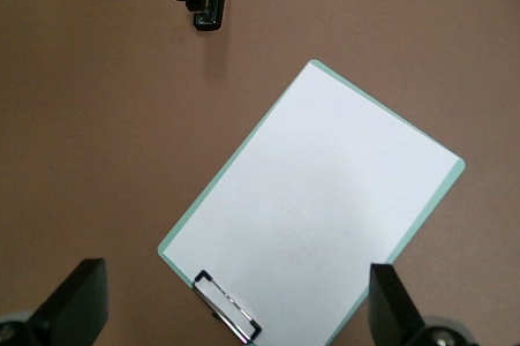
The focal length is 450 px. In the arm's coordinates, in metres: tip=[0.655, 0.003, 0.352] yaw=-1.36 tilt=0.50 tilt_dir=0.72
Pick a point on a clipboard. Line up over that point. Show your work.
Clipboard: pixel (333, 182)
Where the gripper would land: (341, 259)
Offset right in the picture ≈ -0.004 m
Offset up in the picture ≈ 0.085 m
Picture right, in the arm's axes = (cos(yaw), sin(yaw)) = (cos(-1.36), sin(-1.36)) = (0.209, -0.978)
Picture up, in the arm's axes = (-sin(yaw), cos(yaw)) = (0.978, 0.209)
Move = offset right × picture right + offset up × picture up = -0.004 × (0.209, -0.978) + 0.085 × (0.978, 0.209) = (0.082, 0.022) m
Target = tip + move = (0.655, 0.003) + (0.082, 0.022) = (0.737, 0.025) m
Length of the move = √(0.082² + 0.022²) = 0.085 m
Already lined up (within 0.02 m)? 0.085 ≥ 0.02, so no
